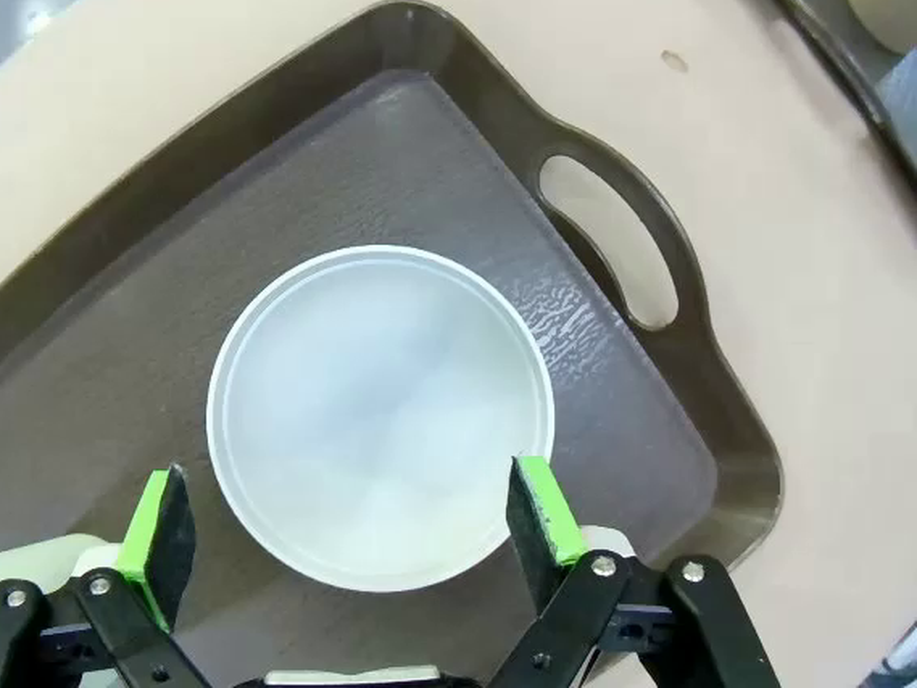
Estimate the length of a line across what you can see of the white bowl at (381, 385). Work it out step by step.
Actual span: about 11.4 cm
Edges: (296, 569), (457, 265)
Span in pixels = sqrt((457 - 296)^2 + (569 - 265)^2) = 344 px
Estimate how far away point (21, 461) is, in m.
0.242
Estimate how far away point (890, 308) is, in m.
0.235
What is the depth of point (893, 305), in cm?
23.5
